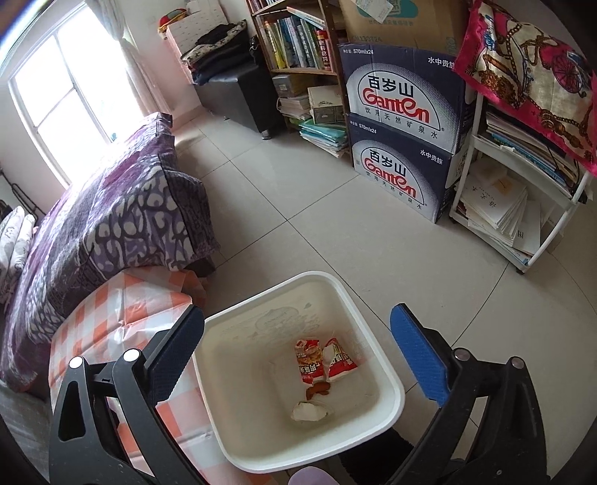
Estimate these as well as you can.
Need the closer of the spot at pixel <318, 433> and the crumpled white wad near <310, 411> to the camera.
spot at pixel <318, 433>
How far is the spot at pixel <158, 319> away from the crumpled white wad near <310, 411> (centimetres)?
31.7
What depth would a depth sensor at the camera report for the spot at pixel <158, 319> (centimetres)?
33.1
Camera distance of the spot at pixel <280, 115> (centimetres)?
102.9
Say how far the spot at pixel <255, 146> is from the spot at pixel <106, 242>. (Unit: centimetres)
91.2
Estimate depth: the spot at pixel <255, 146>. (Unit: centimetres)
112.4
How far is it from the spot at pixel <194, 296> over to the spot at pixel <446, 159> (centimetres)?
73.7
